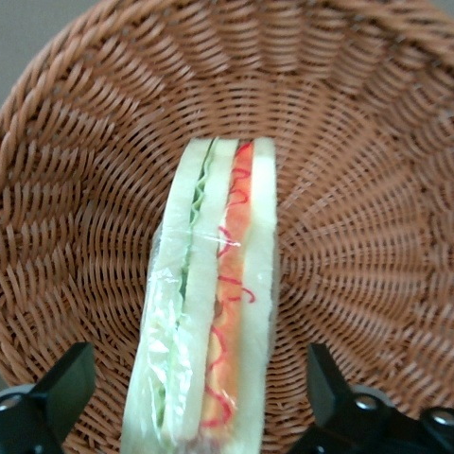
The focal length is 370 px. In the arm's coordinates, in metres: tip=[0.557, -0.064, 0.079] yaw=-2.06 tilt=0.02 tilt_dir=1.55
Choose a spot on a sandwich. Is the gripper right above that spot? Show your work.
Sandwich: at (214, 312)
Where the gripper would land: (203, 349)
Offset right in the picture ≈ 0.006 m
Offset up in the picture ≈ 0.025 m
Picture right, in the arm's axes = (cos(yaw), sin(yaw)) = (cos(-2.06), sin(-2.06)) = (-0.470, -0.883)
Picture up, in the arm's axes = (-sin(yaw), cos(yaw)) = (0.883, -0.470)
Move = offset right · picture right + offset up · picture up = 0.006 · (-0.470, -0.883) + 0.025 · (0.883, -0.470) = (0.019, -0.017) m
Goal = tip + move = (0.557, -0.064) + (0.019, -0.017) = (0.576, -0.081) m
Length of the move = √(0.019² + (-0.017)²) = 0.025 m
Lined up (within 0.02 m)? 0.025 ≥ 0.02, so no
